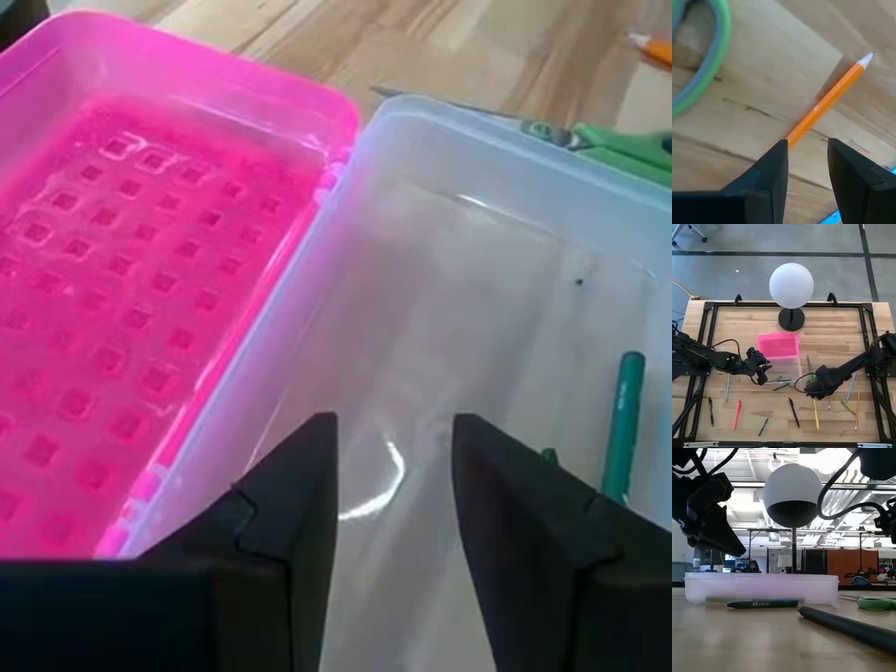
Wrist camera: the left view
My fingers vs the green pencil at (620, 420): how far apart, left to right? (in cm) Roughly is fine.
8 cm to the right
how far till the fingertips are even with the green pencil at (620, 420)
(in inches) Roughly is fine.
around 3 in
